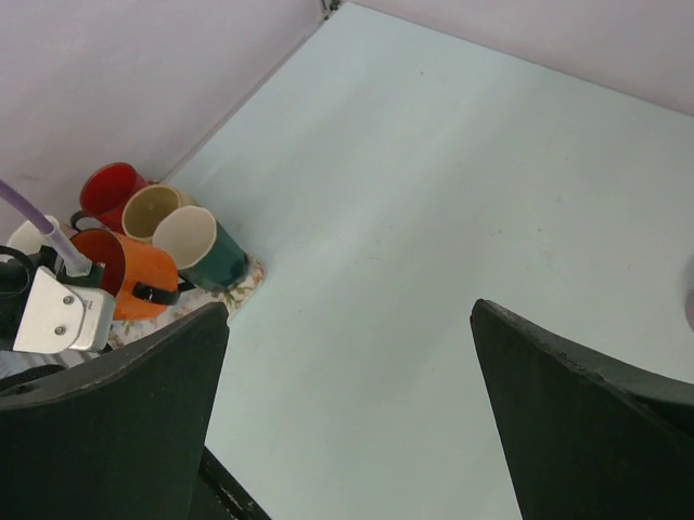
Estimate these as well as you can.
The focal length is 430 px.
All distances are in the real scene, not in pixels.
The vector from the spot at [257, 51] to the spot at [293, 25] has a length of 93 millimetres.
Judging by eye, the spot at [651, 315] is 456 millimetres from the camera.
From the viewpoint of this photo, the spot at [415, 186] is 586 millimetres away.
Of the spot at [298, 128] and the spot at [293, 25], the one with the larger depth is the spot at [293, 25].
The z-distance from the camera to the spot at [630, 127] is 554 millimetres.
The estimated distance from the spot at [298, 128] to the spot at [554, 151] is 379 millimetres.
The distance between the camera and the spot at [554, 151] comes out to 564 millimetres.
